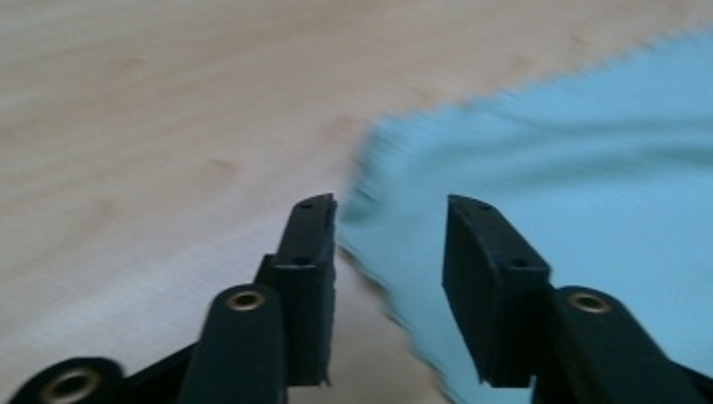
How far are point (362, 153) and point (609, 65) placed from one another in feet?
0.402

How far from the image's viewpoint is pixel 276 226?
14.8 cm

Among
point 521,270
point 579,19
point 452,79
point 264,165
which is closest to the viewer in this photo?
point 521,270

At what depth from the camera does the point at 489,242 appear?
82mm

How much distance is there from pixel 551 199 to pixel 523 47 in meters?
0.078

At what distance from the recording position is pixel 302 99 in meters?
0.174

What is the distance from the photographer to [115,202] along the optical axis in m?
0.148

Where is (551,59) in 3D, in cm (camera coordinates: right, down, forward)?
(8.6, -6.3, 19.5)

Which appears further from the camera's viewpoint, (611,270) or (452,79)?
(452,79)

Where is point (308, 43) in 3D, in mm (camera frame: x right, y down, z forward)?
(-21, -69, 189)

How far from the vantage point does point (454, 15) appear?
0.204 m

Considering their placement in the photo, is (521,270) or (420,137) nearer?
(521,270)

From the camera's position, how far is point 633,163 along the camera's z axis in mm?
172

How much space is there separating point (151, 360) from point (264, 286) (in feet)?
0.244

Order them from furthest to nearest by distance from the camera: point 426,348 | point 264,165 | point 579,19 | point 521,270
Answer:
point 579,19 → point 264,165 → point 426,348 → point 521,270

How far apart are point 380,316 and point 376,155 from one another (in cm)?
6.0

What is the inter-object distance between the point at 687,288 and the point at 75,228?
8.16 inches

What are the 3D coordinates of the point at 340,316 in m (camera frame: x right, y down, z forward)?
(-0.005, 0.036, 0.136)

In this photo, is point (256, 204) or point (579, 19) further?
point (579, 19)

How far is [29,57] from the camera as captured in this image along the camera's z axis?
0.572 feet

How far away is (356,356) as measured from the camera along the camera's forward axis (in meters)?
0.130

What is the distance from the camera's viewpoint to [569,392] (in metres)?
0.064
